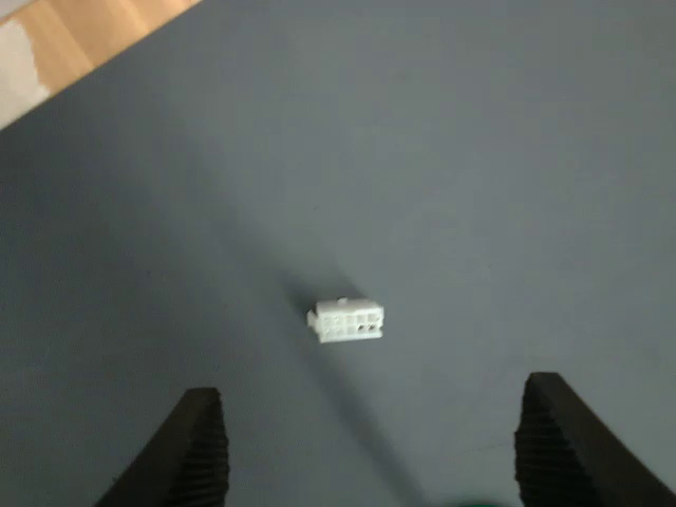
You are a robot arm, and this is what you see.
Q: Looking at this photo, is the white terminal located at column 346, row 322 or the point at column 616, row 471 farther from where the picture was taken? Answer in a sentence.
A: In terms of distance to the camera, between the white terminal located at column 346, row 322 and the point at column 616, row 471 the larger belongs to the white terminal located at column 346, row 322.
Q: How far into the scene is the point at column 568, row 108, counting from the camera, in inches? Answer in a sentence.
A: The depth of the point at column 568, row 108 is 10.7 inches.
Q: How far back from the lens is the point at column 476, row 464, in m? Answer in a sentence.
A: Along the camera's viewing axis, the point at column 476, row 464 is 0.288 metres out.
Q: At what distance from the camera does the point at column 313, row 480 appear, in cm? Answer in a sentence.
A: The point at column 313, row 480 has a depth from the camera of 28.0 centimetres.
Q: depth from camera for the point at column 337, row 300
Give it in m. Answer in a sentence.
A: The depth of the point at column 337, row 300 is 0.269 metres.
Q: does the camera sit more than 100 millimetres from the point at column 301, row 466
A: Yes
